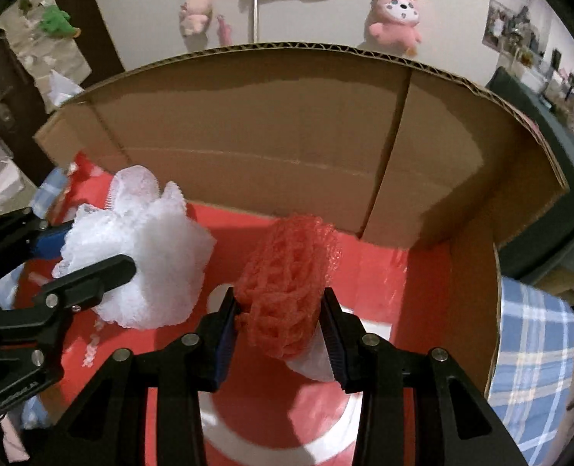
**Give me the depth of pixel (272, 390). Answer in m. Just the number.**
0.144

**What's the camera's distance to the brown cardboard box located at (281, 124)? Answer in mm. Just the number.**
121

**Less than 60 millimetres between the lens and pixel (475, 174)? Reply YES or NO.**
NO

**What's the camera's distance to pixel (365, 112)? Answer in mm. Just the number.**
99

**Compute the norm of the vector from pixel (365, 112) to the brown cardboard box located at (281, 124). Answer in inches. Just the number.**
1.8

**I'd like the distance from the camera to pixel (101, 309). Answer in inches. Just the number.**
3.9

